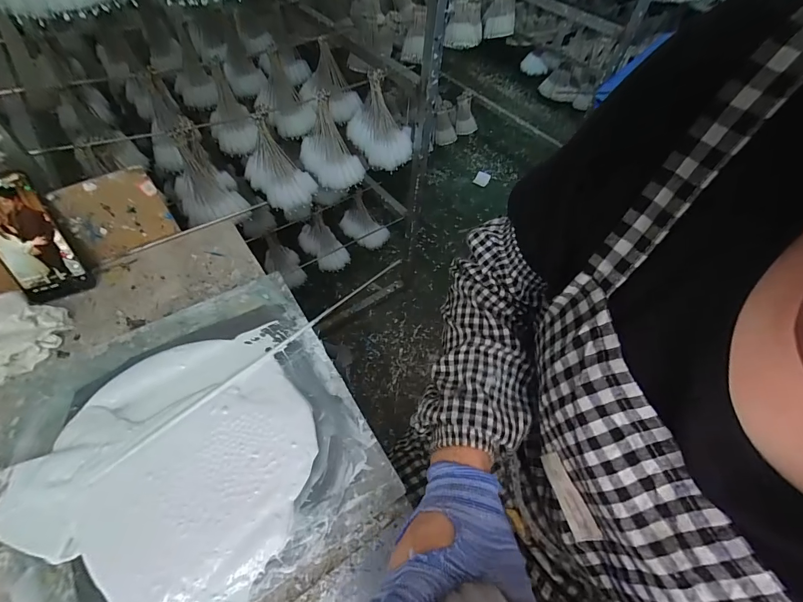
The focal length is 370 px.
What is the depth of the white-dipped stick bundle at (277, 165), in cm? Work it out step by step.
Opposite edges: (255, 114), (316, 192)
True size ≈ 22.6 cm
Size in the image = √((316 - 255)² + (192 - 114)²) = 99 px
Depth = focal length × true size / size in the image = 370 × 22.6 / 99 = 84.5 cm
